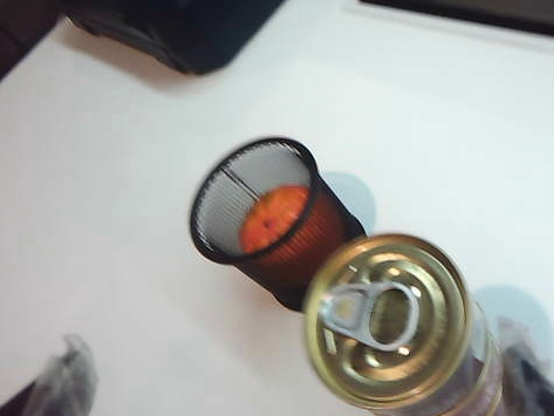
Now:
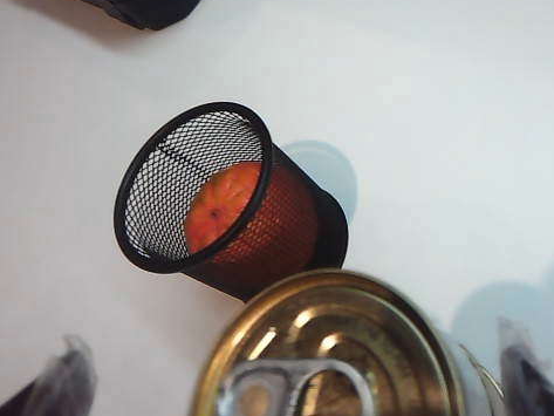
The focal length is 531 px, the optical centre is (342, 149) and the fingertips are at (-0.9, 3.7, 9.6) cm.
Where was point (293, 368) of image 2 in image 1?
[368, 288]
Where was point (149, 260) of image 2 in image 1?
[214, 254]
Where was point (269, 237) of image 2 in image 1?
[309, 245]
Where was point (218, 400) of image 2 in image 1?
[320, 308]
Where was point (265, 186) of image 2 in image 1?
[311, 204]
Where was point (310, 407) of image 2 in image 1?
[380, 310]
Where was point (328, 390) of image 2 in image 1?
[391, 301]
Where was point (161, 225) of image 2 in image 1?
[221, 229]
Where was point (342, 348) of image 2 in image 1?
[400, 278]
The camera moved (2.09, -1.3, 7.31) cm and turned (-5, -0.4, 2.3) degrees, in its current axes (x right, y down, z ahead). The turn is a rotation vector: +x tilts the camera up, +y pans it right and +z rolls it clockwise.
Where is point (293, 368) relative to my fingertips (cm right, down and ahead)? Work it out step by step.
In image 1: (368, 288)
Lens distortion: small
With the camera's turn undone = (368, 288) rotated by (5, 0.4, -2.3) degrees = (376, 238)
Disparity in y = 238 - 368 = -130 px
Pixels from centre = 238 - 149 = 89 px
Depth = (focal length × move down - pixels from centre × move ahead) / disparity = (531 × (-1.3) - 89 × 7.31) / (-130) = (-690.3 - 650.59) / (-130) = -1340.89 / (-130) = 10.3 cm
Right of the camera = (x - centre x) × depth / focal length = (293 - 342) × 10.3 / 531 = -1.0 cm
Down from the camera = (y - centre y) × depth / focal length = (368 - 149) × 10.3 / 531 = 4.2 cm
Offset = (right, down, depth) - fingertips = (-1.0, 4.2, 10.3) - (-0.9, 3.7, 9.6) = (-0.1, 0.5, 0.7) cm
Is that point where the fingertips would close? yes
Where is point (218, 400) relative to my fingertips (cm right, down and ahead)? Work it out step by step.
In image 1: (320, 308)
Lens distortion: small
With the camera's turn undone = (320, 308) rotated by (5, 0.4, -2.3) degrees = (329, 259)
Disparity in y = 259 - 400 = -141 px
Pixels from centre = 259 - 149 = 110 px
Depth = (focal length × move down - pixels from centre × move ahead) / disparity = (531 × (-1.3) - 110 × 7.31) / (-141) = (-690.3 - 804.1) / (-141) = -1494.4 / (-141) = 10.6 cm
Right of the camera = (x - centre x) × depth / focal length = (218 - 342) × 10.6 / 531 = -2.5 cm
Down from the camera = (y - centre y) × depth / focal length = (400 - 149) × 10.6 / 531 = 5.0 cm
Offset = (right, down, depth) - fingertips = (-2.5, 5.0, 10.6) - (-0.9, 3.7, 9.6) = (-1.6, 1.3, 1.0) cm
Is that point where the fingertips would close? maybe
